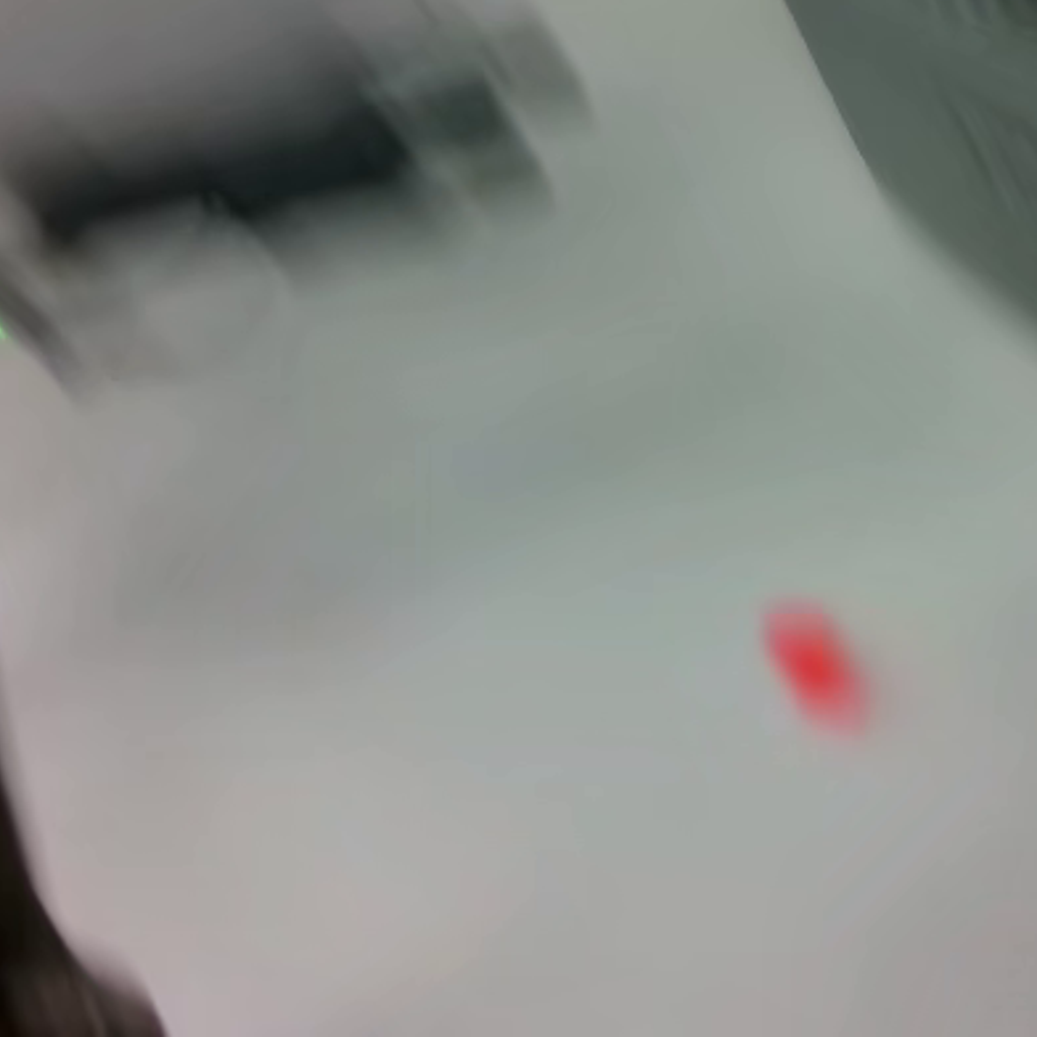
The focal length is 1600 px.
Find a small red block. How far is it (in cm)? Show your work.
Position in the image: (813, 670)
Opposite edges: (783, 681), (847, 649)
Size in pixels = √((847 - 783)² + (681 - 649)²) = 72 px
Actual size ≈ 1.8 cm
Distance from the camera = focal length · actual size / size in pixels = 1600 · 1.8 / 72 = 40.0 cm
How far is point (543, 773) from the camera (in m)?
0.423
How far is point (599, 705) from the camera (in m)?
0.428
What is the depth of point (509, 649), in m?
0.452
